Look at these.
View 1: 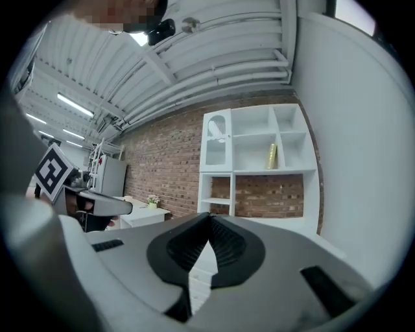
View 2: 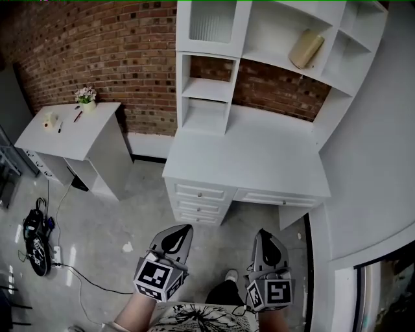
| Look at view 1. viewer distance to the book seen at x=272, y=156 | 71.8 cm |
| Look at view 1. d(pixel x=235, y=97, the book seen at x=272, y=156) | 114.1 cm |
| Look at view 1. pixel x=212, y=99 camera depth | 146.2 cm |
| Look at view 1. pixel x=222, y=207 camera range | 103.9 cm |
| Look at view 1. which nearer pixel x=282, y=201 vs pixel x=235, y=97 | pixel x=282, y=201 |
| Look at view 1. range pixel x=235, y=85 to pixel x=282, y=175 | 138.5 cm |
